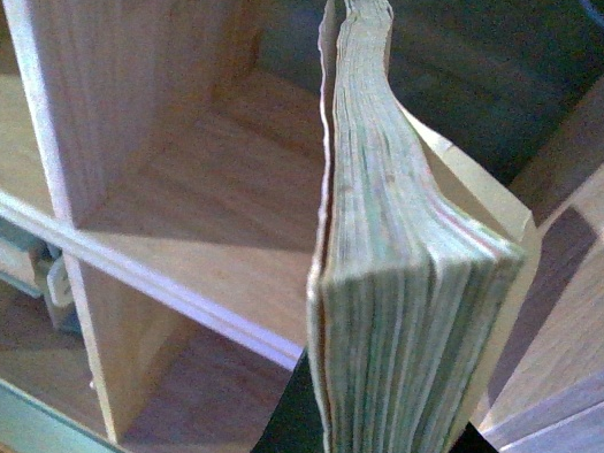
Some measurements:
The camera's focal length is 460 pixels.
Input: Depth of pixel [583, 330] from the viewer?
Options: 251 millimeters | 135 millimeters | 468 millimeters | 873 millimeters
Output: 251 millimeters
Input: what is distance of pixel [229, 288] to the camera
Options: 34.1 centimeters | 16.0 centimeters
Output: 34.1 centimeters
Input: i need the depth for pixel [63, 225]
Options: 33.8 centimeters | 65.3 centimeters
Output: 33.8 centimeters
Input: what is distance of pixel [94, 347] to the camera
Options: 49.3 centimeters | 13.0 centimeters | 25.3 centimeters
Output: 49.3 centimeters
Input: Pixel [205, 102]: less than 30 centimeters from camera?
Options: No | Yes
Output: No
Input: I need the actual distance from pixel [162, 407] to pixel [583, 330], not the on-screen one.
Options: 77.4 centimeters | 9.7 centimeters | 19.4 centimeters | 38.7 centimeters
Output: 77.4 centimeters
